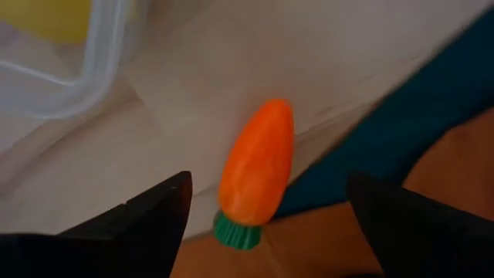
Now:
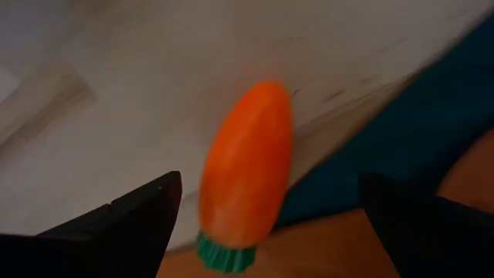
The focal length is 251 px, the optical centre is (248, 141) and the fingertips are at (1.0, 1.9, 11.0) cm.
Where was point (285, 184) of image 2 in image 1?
[287, 178]
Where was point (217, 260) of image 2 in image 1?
[231, 238]
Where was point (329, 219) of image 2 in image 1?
[320, 211]
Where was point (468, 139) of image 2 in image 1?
[423, 147]
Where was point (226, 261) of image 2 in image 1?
[239, 237]
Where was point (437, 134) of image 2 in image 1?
[401, 143]
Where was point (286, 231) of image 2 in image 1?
[284, 220]
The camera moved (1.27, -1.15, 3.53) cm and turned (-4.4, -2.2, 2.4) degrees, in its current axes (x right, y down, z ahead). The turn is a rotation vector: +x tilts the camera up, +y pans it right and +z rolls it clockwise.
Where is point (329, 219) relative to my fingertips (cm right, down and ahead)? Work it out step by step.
Match in image 1: (320, 211)
Lens distortion: small
Without the rotation = (320, 211) rotated by (4.4, 2.2, -2.4) degrees = (332, 188)
Disparity in y = 188 − 219 = -31 px
Pixels from centre = 188 − 141 = 47 px
Depth = (focal length × move down − pixels from centre × move ahead) ÷ disparity = (251 × (-1.15) − 47 × 3.53) ÷ (-31) = (-288.65 − 165.91) ÷ (-31) = -454.56 ÷ (-31) = 14.7 cm
Right of the camera = (x − centre x) × depth ÷ focal length = (329 − 248) × 14.7 ÷ 251 = 4.7 cm
Down from the camera = (y − centre y) × depth ÷ focal length = (219 − 141) × 14.7 ÷ 251 = 4.6 cm
From the fingertips = (right, down, depth) − fingertips = (4.7, 4.6, 14.7) − (1.0, 1.9, 11.0) = (3.7, 2.7, 3.7) cm
Between the fingers? no
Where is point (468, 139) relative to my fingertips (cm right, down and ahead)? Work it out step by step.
Match in image 1: (423, 147)
Lens distortion: small
Without the rotation = (423, 147) rotated by (4.4, 2.2, -2.4) degrees = (438, 120)
Disparity in x = 438 − 468 = -30 px
Pixels from centre = 438 − 248 = 190 px
Depth = (focal length × move right − pixels from centre × move ahead) ÷ disparity = (251 × 1.27 − 190 × 3.53) ÷ (-30) = (318.77 − 670.7) ÷ (-30) = -351.93 ÷ (-30) = 11.7 cm
Right of the camera = (x − centre x) × depth ÷ focal length = (468 − 248) × 11.7 ÷ 251 = 10.3 cm
Down from the camera = (y − centre y) × depth ÷ focal length = (139 − 141) × 11.7 ÷ 251 = -0.1 cm
From the fingertips = (right, down, depth) − fingertips = (10.3, -0.1, 11.7) − (1.0, 1.9, 11.0) = (9.3, -2.0, 0.7) cm
Between the fingers? no
